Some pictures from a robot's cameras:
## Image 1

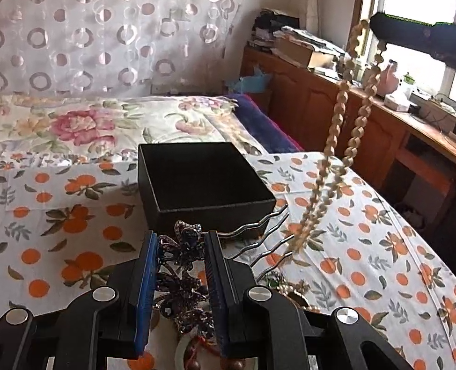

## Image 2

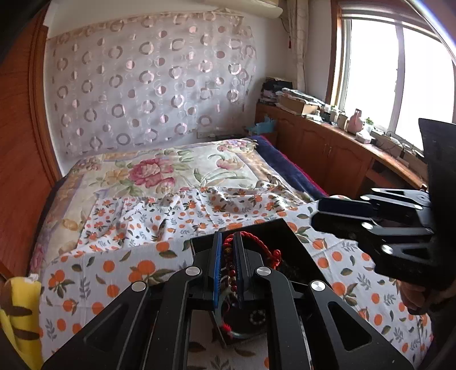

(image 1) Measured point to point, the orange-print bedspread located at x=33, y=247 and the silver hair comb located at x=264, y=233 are 26.1 centimeters apart.
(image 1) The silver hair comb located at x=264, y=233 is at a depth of 34.2 centimeters.
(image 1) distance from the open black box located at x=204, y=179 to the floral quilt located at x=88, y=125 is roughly 84.6 centimeters
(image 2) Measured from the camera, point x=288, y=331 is 4.4 centimeters away.
